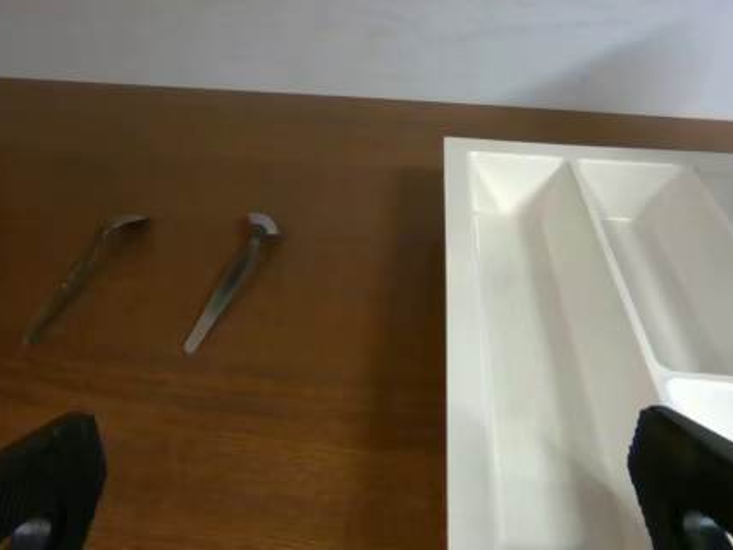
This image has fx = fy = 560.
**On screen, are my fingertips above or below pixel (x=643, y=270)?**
below

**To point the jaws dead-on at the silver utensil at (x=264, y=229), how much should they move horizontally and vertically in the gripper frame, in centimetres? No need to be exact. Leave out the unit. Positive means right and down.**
(-8, 10)

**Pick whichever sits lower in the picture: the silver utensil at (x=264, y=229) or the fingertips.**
the fingertips

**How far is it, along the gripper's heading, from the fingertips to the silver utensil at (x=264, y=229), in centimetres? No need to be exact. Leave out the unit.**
30

